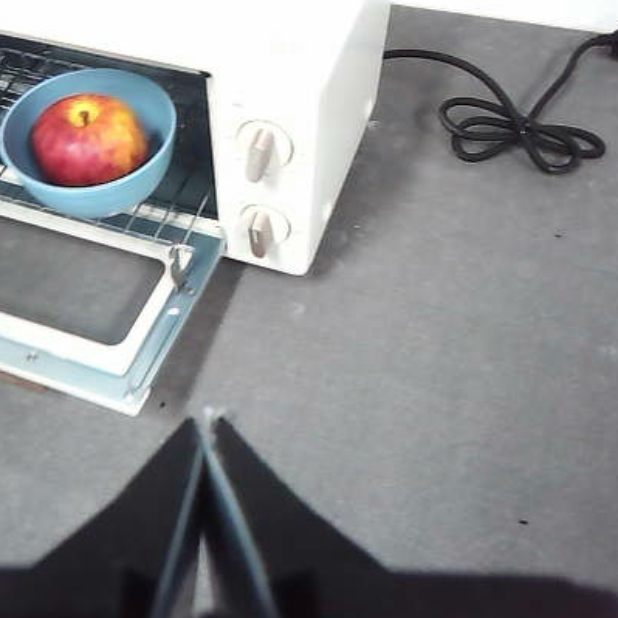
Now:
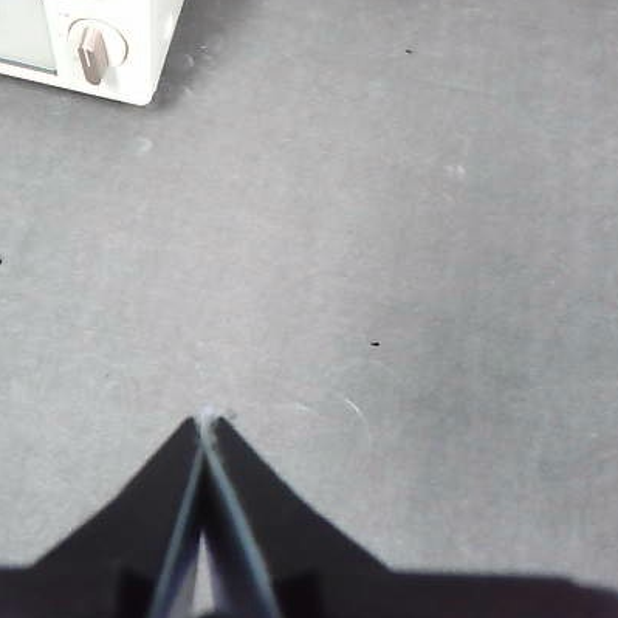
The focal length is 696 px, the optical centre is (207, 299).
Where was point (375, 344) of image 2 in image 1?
[523, 522]
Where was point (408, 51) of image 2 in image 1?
[557, 236]
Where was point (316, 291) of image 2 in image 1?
[460, 461]
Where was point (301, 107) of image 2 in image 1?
[448, 283]
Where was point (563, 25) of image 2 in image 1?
out of view
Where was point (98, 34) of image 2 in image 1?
[266, 217]
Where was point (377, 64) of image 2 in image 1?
[525, 246]
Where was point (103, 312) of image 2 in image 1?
hidden
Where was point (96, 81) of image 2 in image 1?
[261, 255]
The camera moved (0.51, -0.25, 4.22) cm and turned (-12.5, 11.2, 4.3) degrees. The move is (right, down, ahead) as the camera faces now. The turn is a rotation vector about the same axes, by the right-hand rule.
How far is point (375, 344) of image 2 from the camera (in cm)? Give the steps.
In image 1: (523, 522)
Lens distortion: small
Corrected for the turn = (523, 522) rotated by (12.5, -11.2, -4.3) degrees = (370, 337)
Shift in y = 337 − 344 = -7 px, too small to triangulate
Depth by eye ≈ 45.3 cm
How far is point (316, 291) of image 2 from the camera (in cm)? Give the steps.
In image 1: (460, 461)
Lens distortion: small
Corrected for the turn = (460, 461) rotated by (12.5, -11.2, -4.3) degrees = (315, 289)
Shift in y = 289 − 291 = -2 px, too small to triangulate
Depth by eye ≈ 46.3 cm
